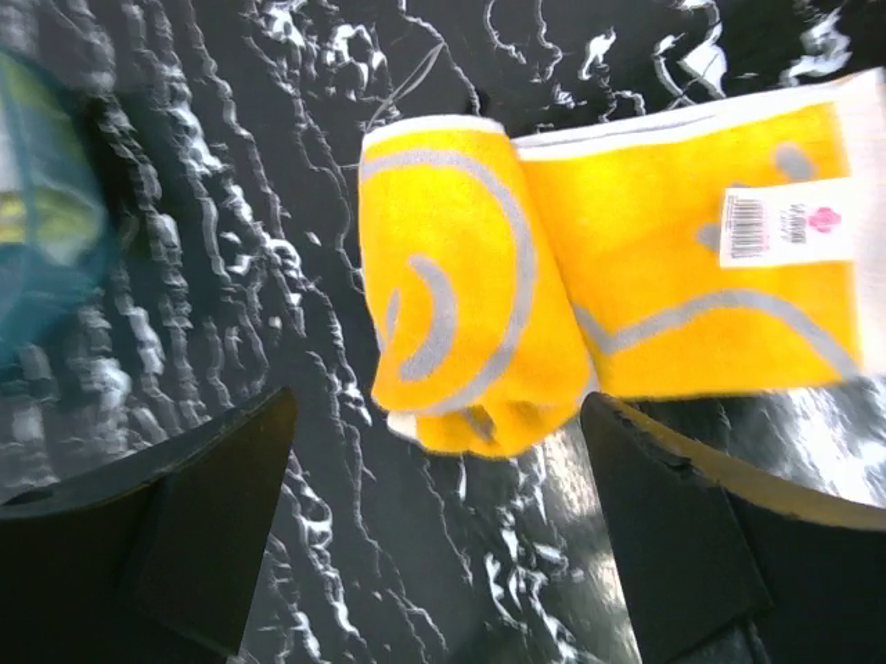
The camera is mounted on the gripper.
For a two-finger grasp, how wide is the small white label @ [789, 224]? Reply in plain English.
That'd be about 30 millimeters.
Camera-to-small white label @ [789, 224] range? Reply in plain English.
That's 203 millimeters.
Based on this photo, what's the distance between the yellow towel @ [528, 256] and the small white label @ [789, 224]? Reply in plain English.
My estimate is 99 millimeters.
